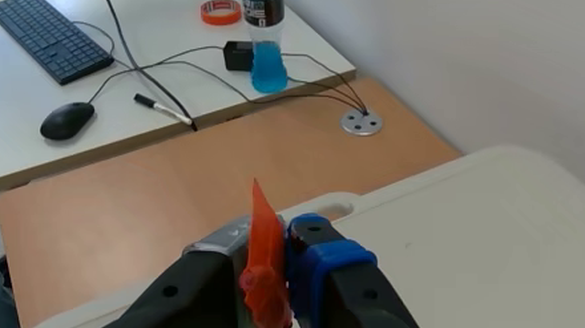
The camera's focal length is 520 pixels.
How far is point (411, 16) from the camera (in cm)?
84.9
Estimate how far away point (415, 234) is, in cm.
46.6
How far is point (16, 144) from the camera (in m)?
0.865
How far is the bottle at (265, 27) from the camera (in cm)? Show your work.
Physical size ≈ 5.5 cm
Edges: (248, 29), (280, 27)
Size in the image = √((280 - 248)² + (29 - 27)²) = 32 px
Depth = focal length · physical size / size in the image = 520 · 5.5 / 32 = 89.4 cm
